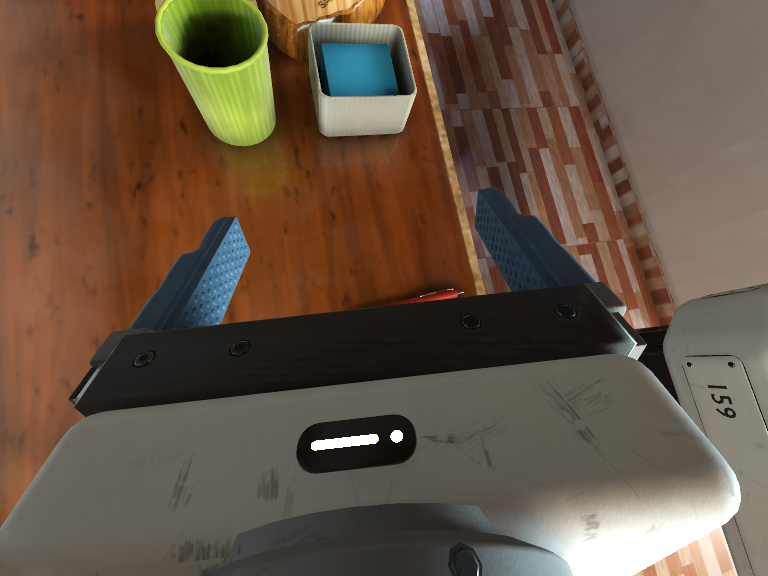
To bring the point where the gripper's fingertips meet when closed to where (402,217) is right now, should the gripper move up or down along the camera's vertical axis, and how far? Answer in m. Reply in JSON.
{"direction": "up", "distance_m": 0.047}

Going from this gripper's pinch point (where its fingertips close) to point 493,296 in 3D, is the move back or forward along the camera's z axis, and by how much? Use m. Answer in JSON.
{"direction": "back", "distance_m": 0.082}

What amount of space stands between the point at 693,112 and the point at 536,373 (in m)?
1.574

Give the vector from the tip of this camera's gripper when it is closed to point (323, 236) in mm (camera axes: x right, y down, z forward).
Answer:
(-52, -22, 193)

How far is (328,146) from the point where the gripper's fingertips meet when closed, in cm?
25.6

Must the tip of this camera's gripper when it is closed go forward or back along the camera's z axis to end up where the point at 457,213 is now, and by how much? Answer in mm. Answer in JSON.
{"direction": "forward", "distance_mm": 229}

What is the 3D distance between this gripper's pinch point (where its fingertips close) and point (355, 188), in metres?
0.226

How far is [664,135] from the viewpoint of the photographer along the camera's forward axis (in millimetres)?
1211

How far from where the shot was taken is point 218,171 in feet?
1.138

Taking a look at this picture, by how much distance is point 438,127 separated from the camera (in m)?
0.409

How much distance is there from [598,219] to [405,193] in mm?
1310

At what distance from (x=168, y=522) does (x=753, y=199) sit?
151.1 centimetres

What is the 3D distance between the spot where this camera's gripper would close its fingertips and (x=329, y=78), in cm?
26.4

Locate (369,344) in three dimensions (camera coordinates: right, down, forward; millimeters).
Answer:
(-3, 12, 70)

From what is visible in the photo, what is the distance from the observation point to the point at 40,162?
1.040 feet

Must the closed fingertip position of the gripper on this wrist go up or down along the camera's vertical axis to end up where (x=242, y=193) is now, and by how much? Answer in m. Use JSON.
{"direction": "up", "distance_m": 0.066}

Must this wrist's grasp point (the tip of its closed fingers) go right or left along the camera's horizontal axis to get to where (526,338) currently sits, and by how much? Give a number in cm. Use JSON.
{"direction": "right", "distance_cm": 4.0}

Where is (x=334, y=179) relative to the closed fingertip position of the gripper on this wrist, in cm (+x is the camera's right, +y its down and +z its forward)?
(-4.3, -8.8, 20.9)

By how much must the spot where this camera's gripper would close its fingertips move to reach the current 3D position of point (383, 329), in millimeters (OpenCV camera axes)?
(11, 41, -87)

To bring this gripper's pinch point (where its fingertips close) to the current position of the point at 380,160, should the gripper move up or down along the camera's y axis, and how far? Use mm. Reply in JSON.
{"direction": "up", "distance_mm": 115}
